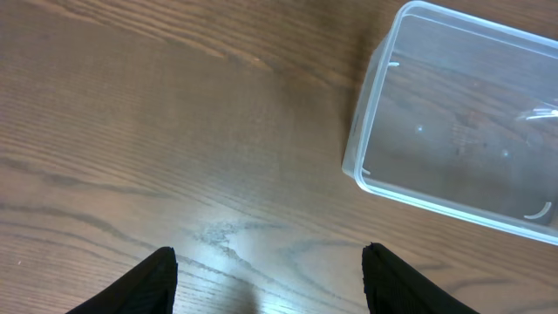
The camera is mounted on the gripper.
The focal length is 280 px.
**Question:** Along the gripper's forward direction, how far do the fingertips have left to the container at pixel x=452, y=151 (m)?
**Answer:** Approx. 0.259 meters.

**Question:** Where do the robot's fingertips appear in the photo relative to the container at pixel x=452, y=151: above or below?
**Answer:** In the photo, the robot's fingertips are below the container at pixel x=452, y=151.

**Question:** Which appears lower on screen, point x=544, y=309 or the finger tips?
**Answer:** Point x=544, y=309 is lower in the picture.

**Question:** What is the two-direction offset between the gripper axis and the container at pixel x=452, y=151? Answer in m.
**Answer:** Shift 0.220 meters to the right and 0.080 meters down.

